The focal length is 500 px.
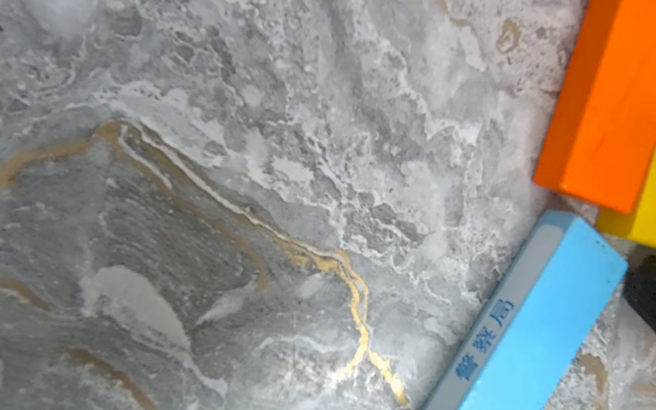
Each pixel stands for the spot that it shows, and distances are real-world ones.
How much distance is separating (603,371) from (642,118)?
0.280 feet

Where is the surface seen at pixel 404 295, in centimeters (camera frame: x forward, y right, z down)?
(14.2, 2.3, 2.5)

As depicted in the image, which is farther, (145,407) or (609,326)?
(609,326)

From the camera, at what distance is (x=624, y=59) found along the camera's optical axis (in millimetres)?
135

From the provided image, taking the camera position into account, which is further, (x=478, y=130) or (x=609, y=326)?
(x=609, y=326)

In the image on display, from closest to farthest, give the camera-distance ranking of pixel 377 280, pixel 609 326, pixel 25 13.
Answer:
pixel 25 13
pixel 377 280
pixel 609 326

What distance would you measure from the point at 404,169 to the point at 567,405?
4.05 inches

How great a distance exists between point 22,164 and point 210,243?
0.041 meters

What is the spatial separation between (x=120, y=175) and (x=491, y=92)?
0.099 m

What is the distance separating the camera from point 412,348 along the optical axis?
0.145m

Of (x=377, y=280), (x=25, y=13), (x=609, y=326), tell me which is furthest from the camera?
(x=609, y=326)

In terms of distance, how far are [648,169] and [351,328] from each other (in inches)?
3.92

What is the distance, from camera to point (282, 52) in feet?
0.408

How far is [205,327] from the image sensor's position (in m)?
0.128

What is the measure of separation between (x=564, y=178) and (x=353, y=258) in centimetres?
6.3

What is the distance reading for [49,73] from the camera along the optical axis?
4.44 inches

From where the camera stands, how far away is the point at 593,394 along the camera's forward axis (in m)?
0.167

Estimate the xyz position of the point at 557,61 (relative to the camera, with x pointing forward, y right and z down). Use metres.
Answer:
(0.145, 0.069, -0.040)

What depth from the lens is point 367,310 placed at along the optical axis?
0.458 ft

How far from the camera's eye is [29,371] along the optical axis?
0.391 ft

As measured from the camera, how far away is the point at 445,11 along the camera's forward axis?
0.134 metres

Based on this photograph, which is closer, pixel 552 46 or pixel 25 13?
pixel 25 13

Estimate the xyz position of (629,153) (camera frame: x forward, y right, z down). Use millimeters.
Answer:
(139, 89, -14)
